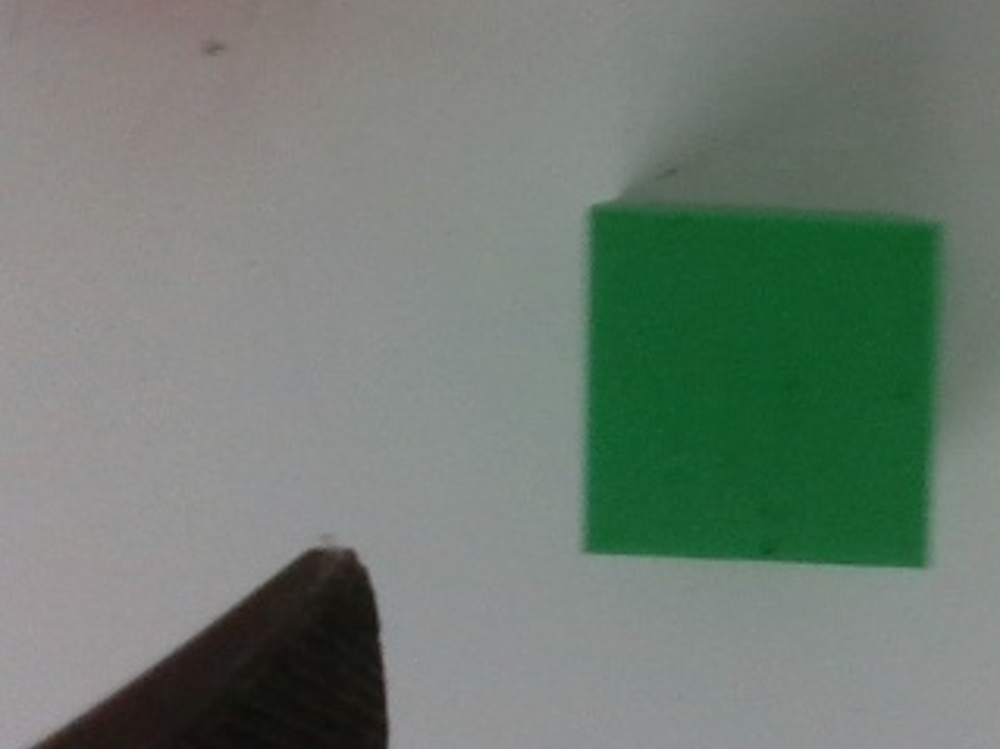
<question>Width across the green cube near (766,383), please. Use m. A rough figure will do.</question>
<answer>Approx. 0.05 meters</answer>
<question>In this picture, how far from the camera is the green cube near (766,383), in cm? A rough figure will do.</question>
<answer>Approx. 19 centimeters</answer>
